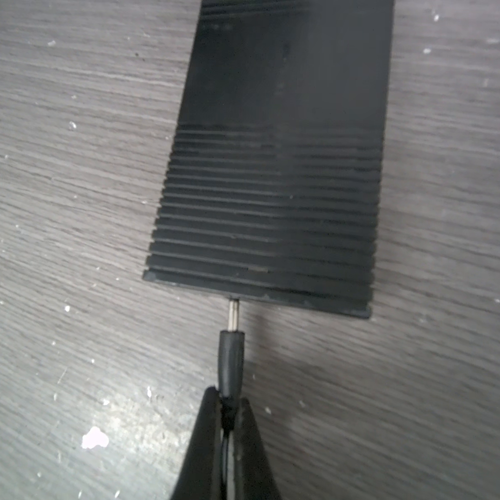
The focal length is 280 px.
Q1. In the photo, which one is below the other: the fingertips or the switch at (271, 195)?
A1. The fingertips

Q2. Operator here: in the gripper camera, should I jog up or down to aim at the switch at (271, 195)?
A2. Up

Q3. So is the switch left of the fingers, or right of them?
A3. Right

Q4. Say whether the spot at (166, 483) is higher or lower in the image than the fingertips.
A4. Lower

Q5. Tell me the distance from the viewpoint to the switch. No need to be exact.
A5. 9 centimeters

